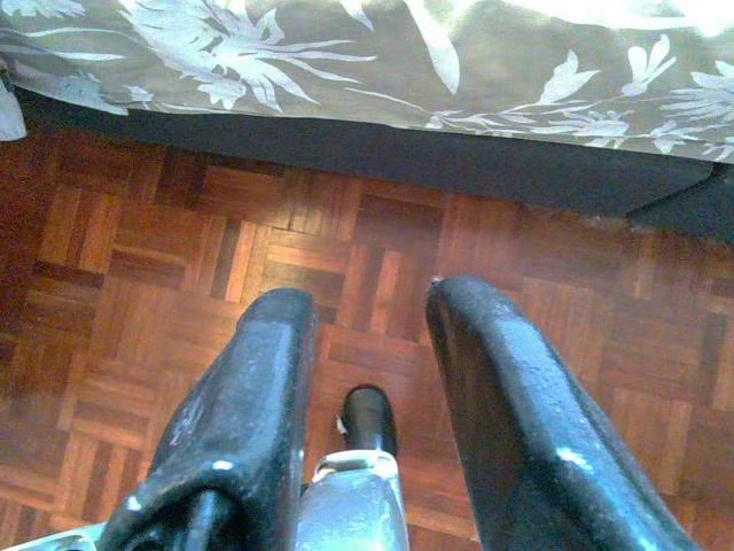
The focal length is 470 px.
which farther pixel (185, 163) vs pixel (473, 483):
pixel (185, 163)
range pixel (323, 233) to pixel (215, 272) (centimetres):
18
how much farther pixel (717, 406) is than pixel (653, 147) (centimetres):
24
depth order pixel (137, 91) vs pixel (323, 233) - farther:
pixel (323, 233)
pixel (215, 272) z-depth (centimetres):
71
